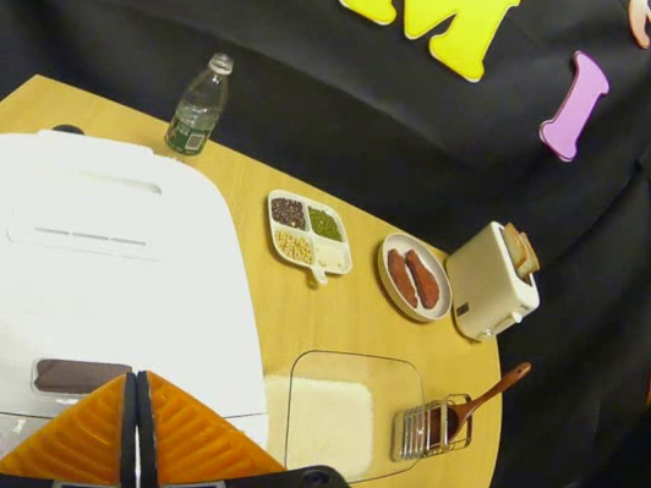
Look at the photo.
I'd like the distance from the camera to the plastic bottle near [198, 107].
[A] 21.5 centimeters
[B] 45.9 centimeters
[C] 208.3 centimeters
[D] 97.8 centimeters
[B] 45.9 centimeters
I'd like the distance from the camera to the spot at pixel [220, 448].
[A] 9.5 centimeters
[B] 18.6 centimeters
[A] 9.5 centimeters
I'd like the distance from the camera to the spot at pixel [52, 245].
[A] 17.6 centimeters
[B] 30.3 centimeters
[A] 17.6 centimeters
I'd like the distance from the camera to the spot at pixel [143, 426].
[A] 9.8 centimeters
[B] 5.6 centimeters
[A] 9.8 centimeters
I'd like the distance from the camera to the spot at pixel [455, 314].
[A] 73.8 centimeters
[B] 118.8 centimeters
[A] 73.8 centimeters
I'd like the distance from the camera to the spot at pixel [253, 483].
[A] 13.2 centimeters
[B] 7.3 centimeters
[B] 7.3 centimeters
